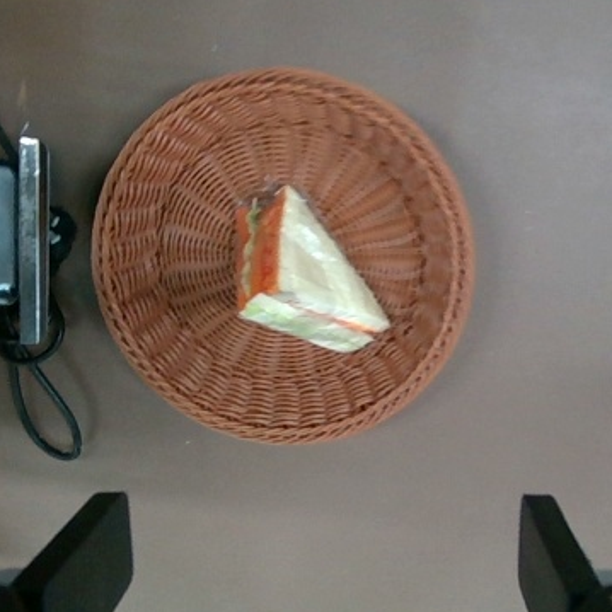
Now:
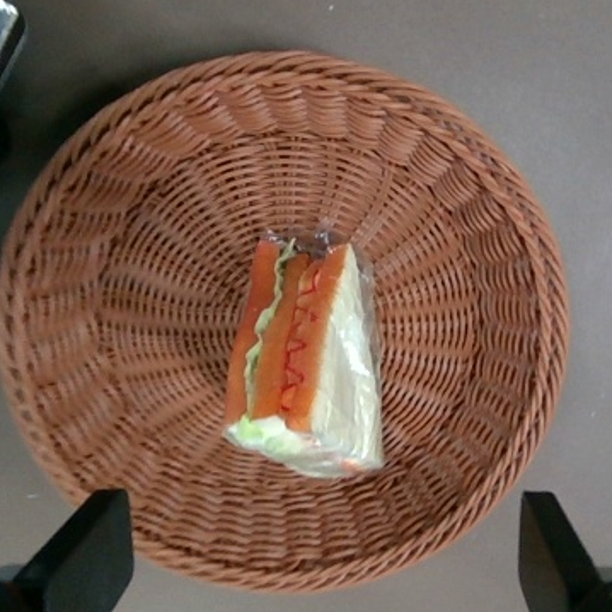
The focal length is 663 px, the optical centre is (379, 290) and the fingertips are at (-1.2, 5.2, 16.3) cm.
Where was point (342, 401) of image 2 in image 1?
[310, 276]
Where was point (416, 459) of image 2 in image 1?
[414, 312]
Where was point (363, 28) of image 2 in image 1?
[240, 48]
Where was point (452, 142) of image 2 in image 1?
[312, 90]
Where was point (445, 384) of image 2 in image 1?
[406, 252]
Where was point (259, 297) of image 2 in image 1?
[243, 238]
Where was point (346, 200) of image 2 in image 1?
[278, 160]
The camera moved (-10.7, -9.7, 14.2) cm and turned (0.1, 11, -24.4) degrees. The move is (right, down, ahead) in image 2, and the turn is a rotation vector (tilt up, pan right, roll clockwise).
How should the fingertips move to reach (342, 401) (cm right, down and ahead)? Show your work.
Match in image 1: (310, 276)
Lens distortion: small
With the camera's turn undone = (310, 276) rotated by (-0.1, -11, 24.4) degrees = (193, 221)
Parallax in y = 221 − 401 = -180 px
Pixels from centre = 221 − 290 = -69 px
Depth = (focal length × move down − pixels from centre × move ahead) / parallax = (663 × (-9.7) − (-69) × 14.2) / (-180) = (-6431.1 − (-979.8)) / (-180) = -5451.3 / (-180) = 30.3 cm
Right of the camera = (x − centre x) × depth / focal length = (342 − 379) × 30.3 / 663 = -1.7 cm
Down from the camera = (y − centre y) × depth / focal length = (401 − 290) × 30.3 / 663 = 5.1 cm
From the fingertips = (right, down, depth) − fingertips = (-1.7, 5.1, 30.3) − (-1.2, 5.2, 16.3) = (-0.5, -0.1, 14.0) cm
Between the fingers? no
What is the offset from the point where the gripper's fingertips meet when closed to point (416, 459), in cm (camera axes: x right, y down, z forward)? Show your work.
Match in image 1: (414, 312)
Lens distortion: small
With the camera's turn undone = (414, 312) rotated by (-0.1, -11, 24.4) degrees = (277, 299)
Parallax in y = 299 − 459 = -160 px
Pixels from centre = 299 − 290 = 9 px
Depth = (focal length × move down − pixels from centre × move ahead) / parallax = (663 × (-9.7) − 9 × 14.2) / (-160) = (-6431.1 − 127.8) / (-160) = -6558.9 / (-160) = 41.0 cm
Right of the camera = (x − centre x) × depth / focal length = (416 − 379) × 41.0 / 663 = 2.3 cm
Down from the camera = (y − centre y) × depth / focal length = (459 − 290) × 41.0 / 663 = 10.5 cm
From the fingertips = (right, down, depth) − fingertips = (2.3, 10.5, 41.0) − (-1.2, 5.2, 16.3) = (3.5, 5.3, 24.7) cm
Between the fingers? no
